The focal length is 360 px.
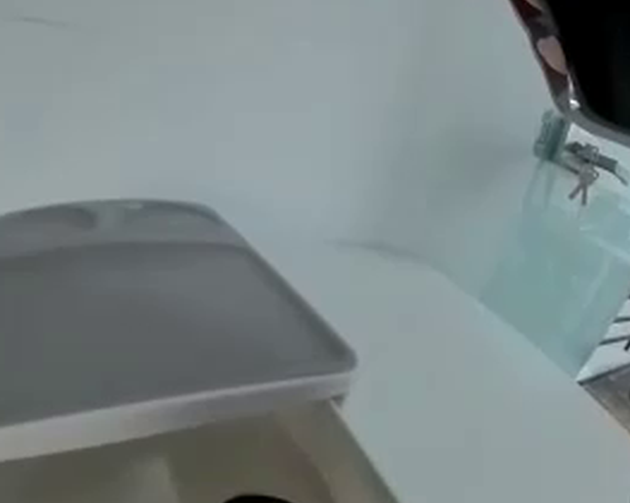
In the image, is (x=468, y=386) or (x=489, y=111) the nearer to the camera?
(x=468, y=386)

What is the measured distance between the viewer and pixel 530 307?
82.4 cm

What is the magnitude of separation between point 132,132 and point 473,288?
66.5 cm

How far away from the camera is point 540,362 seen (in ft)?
1.246

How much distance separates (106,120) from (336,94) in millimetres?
276

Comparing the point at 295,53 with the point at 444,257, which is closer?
the point at 295,53

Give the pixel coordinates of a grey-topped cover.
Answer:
[104, 336]

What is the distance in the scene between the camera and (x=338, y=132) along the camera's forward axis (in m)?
0.503

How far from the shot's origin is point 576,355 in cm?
80.0

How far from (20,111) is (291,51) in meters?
0.305

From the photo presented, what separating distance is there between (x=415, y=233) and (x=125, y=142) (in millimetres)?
453

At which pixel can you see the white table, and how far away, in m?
[547, 451], 0.238 m

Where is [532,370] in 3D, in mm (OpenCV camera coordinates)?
(235, 110, 355)

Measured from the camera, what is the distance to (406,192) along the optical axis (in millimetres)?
588

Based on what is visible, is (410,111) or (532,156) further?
(532,156)

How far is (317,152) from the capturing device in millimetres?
500

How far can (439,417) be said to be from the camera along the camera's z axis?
0.774ft

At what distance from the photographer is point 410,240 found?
24.61 inches

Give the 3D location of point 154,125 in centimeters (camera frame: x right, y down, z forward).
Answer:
(-17.1, -15.0, 39.3)
